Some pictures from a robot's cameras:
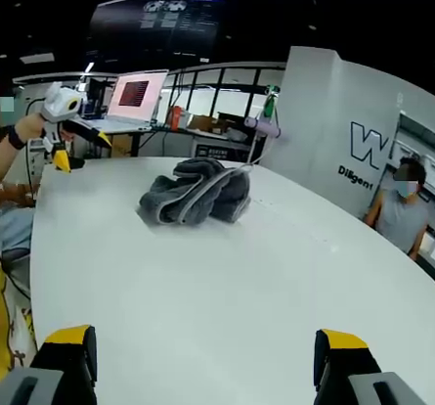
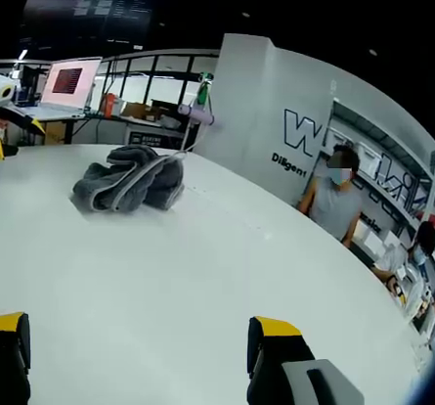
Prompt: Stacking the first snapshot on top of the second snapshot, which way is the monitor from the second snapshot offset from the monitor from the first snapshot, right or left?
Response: left

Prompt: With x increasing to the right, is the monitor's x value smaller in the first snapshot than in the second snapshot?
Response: no

